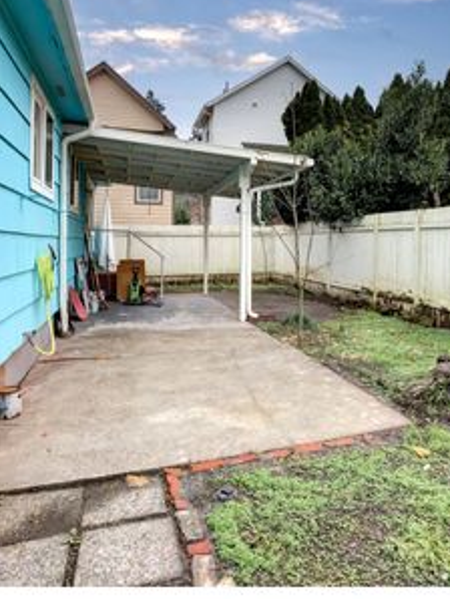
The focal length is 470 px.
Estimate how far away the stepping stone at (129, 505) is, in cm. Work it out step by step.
Edges: (82, 513), (165, 495)
Actual size ≈ 37.2 cm
Apparent size = √((165 - 82)² + (513 - 495)²) = 85 px
Depth = focal length × actual size / apparent size = 470 × 37.2 / 85 = 205.7 cm
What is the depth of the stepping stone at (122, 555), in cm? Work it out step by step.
Edges: (74, 572), (184, 556)
Actual size ≈ 39.4 cm
Apparent size = √((184 - 74)² + (572 - 556)²) = 111 px
Depth = focal length × actual size / apparent size = 470 × 39.4 / 111 = 166.8 cm
